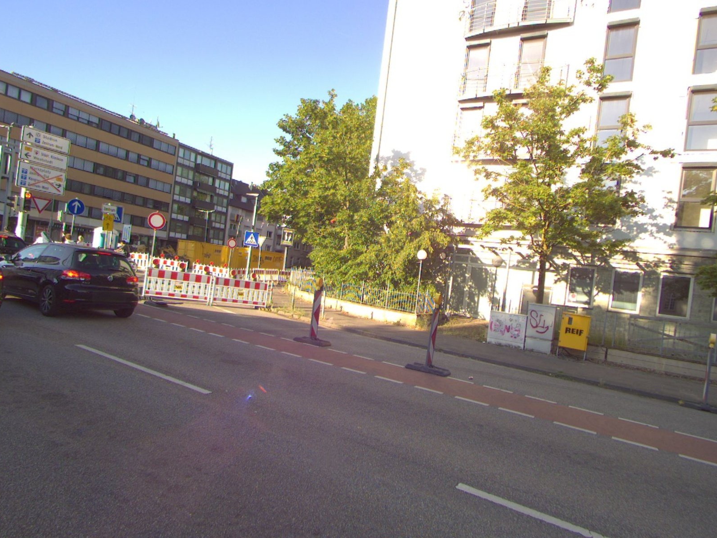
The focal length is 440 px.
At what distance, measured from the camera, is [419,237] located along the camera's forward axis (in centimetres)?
1691

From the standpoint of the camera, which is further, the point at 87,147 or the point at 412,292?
the point at 87,147

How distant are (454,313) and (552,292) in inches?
200

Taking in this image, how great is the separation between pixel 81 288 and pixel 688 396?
42.4 ft

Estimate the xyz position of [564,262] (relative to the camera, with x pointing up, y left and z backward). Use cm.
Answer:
(24, -847, -1813)

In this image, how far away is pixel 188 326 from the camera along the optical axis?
1031cm

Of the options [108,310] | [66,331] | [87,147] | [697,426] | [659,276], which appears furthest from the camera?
[87,147]

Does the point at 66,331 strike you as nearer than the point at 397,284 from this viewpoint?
Yes

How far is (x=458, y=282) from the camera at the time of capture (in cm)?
2027

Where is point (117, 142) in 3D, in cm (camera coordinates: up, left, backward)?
(1645, 3269, -6079)

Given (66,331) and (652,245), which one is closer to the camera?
(66,331)

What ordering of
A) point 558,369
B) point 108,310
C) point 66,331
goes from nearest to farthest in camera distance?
point 66,331, point 108,310, point 558,369

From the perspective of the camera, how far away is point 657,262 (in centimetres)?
1652

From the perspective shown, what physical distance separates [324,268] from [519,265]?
8.85m

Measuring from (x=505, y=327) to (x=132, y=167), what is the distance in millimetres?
63165

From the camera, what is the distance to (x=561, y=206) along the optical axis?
13352 mm

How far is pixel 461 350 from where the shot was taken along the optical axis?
12130 mm

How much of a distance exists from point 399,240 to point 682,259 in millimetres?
10429

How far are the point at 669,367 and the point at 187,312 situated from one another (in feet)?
44.2

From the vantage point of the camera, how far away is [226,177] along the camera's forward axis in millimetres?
78361

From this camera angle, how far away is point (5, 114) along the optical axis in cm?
4976

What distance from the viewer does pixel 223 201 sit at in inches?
3077

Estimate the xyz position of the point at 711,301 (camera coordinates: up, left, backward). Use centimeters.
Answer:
(-111, -1265, -1570)
